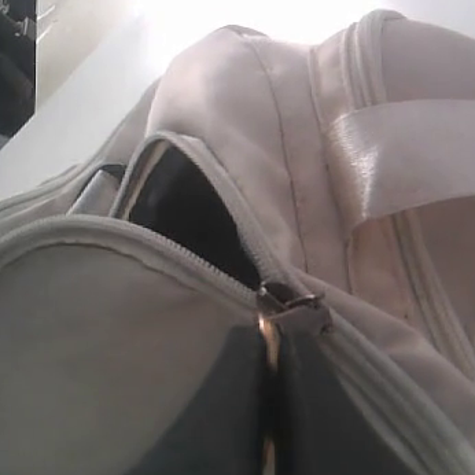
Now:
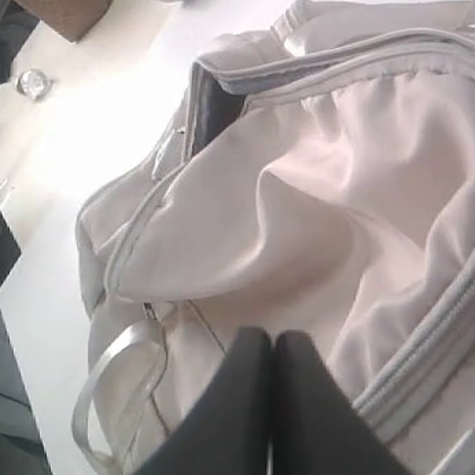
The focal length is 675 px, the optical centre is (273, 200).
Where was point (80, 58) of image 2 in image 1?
out of view
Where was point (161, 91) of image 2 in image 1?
out of view
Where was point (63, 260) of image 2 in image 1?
[64, 147]
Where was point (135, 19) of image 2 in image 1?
out of view
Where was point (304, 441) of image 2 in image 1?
on the gripper
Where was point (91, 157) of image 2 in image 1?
[131, 21]
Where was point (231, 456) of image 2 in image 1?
on the gripper
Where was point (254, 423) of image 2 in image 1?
on the gripper
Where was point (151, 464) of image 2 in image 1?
on the gripper
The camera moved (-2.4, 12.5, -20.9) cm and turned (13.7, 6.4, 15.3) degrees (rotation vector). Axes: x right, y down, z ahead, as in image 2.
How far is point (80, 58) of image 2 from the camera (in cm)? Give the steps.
In image 1: out of view, so can't triangulate
Depth by eye: about 164.0 cm
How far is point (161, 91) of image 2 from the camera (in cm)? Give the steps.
In image 1: out of view, so can't triangulate
Depth by eye: about 104.5 cm
